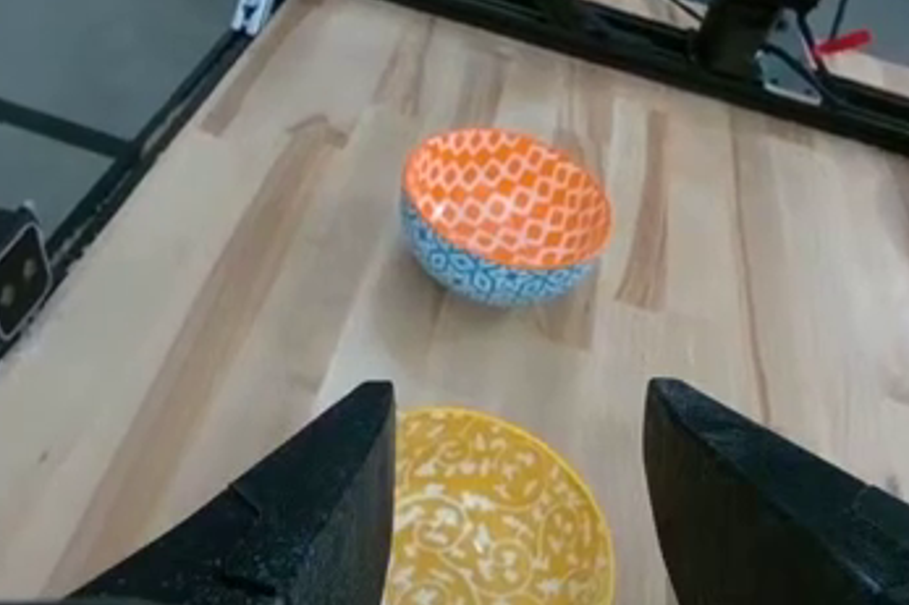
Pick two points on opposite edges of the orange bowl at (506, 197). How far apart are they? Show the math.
Physical size ≈ 12.2 cm
Edges: (409, 156), (606, 240)
Apparent size = √((606 − 409)² + (240 − 156)²) = 214 px
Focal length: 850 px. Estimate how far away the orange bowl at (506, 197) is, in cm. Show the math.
Distance from the camera = focal length × physical size / apparent size = 850 × 12.2 / 214 = 48.5 cm
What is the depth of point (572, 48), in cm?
72.0
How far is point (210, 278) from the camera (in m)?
0.454
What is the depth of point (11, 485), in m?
0.349
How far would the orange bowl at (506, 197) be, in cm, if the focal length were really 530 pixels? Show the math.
Distance from the camera = focal length × physical size / apparent size = 530 × 12.2 / 214 = 30.2 cm
